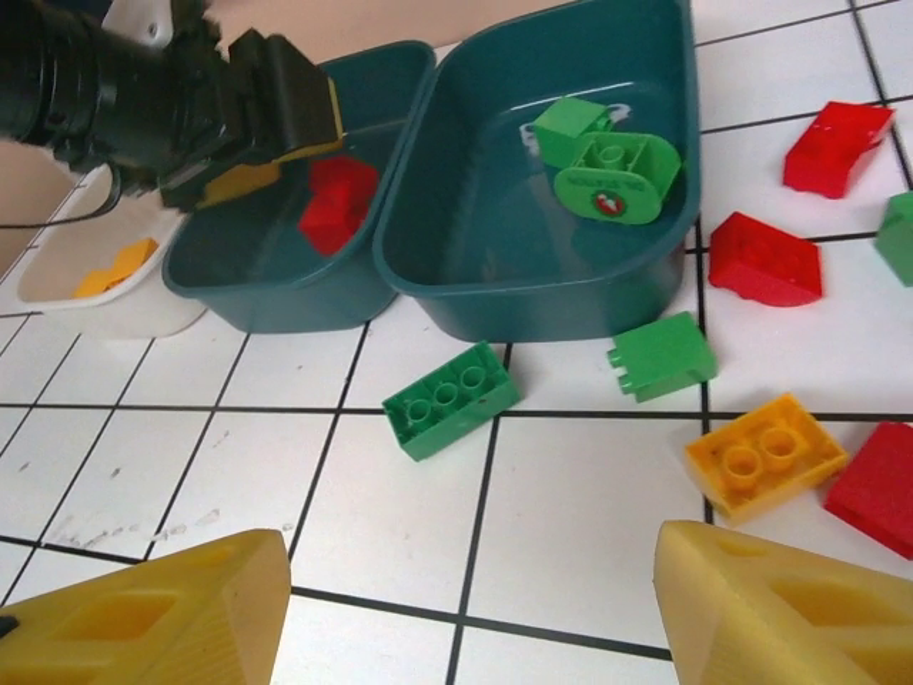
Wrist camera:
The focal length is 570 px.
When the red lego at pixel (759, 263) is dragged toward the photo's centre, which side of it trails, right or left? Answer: Right.
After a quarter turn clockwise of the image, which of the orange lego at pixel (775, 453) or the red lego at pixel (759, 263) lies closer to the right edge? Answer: The red lego.
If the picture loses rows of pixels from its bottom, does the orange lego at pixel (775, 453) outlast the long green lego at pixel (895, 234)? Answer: No.
